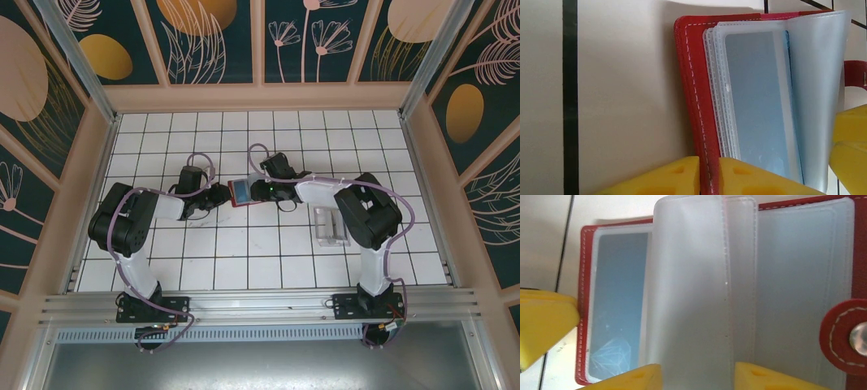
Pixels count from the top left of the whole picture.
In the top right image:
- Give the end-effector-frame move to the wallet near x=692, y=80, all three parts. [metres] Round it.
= left 0.01, up 0.03 and forward 0.01
